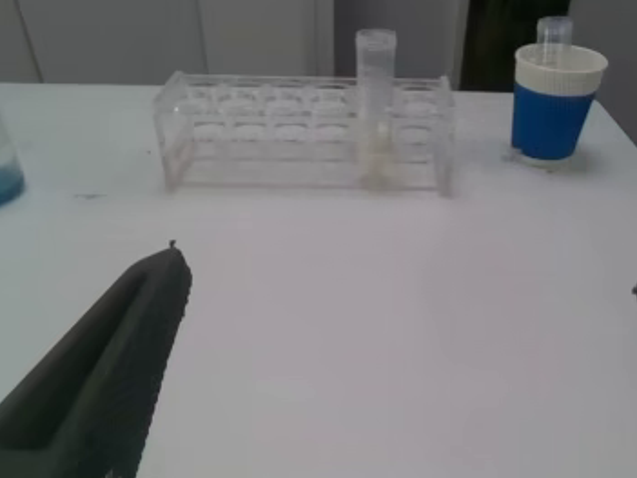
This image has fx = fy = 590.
Question: How wide do my fingers need to spread to hold the blue paper cup at 559,73? A rough figure will do.
Answer: 6 cm.

Question: Figure out the length of the blue paper cup at 559,73. A rough figure will do.
Answer: 10 cm.

Question: What distance separates the blue paper cup at 559,73 from the camera? A rough figure will do.
Answer: 48 cm.

